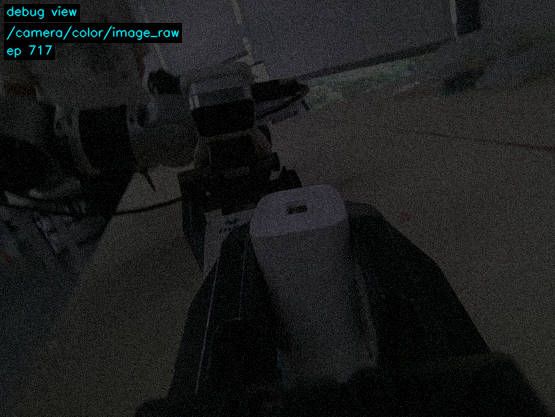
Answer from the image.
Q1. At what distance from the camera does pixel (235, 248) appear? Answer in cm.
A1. 7.8 cm

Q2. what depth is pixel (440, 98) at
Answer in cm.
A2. 53.0 cm

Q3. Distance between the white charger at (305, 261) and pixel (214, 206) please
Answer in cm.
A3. 18.4 cm

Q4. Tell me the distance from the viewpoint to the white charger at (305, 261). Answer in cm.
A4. 7.3 cm

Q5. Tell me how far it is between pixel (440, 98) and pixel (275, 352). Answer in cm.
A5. 56.1 cm

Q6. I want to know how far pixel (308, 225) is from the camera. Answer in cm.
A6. 7.4 cm

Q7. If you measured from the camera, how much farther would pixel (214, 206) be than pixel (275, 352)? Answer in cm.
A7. 17.5 cm

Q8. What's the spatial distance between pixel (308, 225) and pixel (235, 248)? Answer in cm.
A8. 1.7 cm

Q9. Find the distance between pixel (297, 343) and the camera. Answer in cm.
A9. 7.9 cm

